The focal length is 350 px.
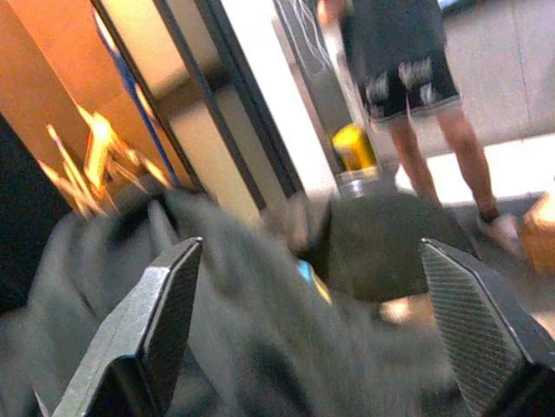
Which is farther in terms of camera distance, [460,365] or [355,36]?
[355,36]

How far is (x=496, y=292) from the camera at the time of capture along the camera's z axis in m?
0.079

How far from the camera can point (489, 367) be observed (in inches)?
3.01

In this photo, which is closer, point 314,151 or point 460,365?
point 460,365

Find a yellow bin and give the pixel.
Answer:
[358,147]

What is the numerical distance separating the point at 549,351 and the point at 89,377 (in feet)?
0.282

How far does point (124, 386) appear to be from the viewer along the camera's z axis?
0.220 ft

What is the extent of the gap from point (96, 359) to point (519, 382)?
0.268 ft

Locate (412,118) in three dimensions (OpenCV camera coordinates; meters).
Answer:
(0.441, -0.275, 1.136)

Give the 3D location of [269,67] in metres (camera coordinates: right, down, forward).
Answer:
(-0.023, -0.402, 1.037)

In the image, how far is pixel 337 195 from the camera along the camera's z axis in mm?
466

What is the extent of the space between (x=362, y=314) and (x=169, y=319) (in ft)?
0.499

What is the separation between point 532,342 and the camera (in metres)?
0.068

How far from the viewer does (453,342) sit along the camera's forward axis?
0.094m

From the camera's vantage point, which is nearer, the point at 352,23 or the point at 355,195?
the point at 355,195

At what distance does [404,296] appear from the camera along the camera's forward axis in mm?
450

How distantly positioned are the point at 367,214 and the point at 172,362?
15.71 inches

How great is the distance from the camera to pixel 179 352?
0.088m
